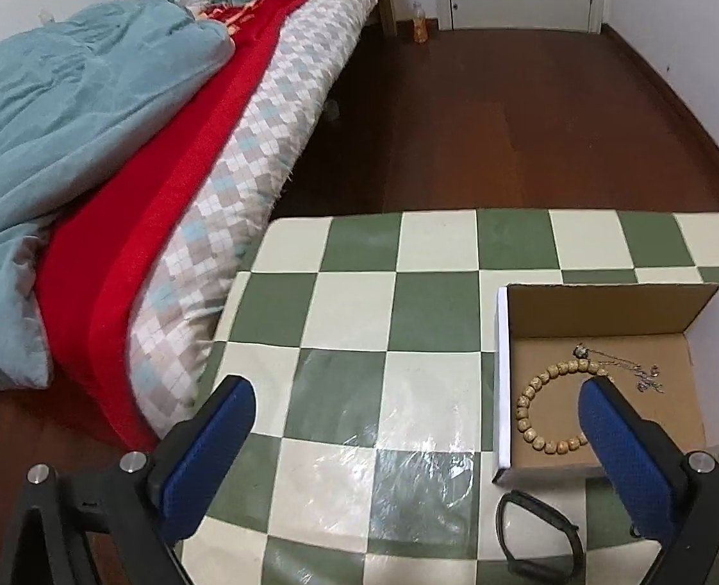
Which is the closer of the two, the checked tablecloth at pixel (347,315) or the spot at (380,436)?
The spot at (380,436).
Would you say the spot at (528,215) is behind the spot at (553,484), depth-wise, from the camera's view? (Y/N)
Y.
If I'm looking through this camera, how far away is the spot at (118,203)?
458 millimetres.
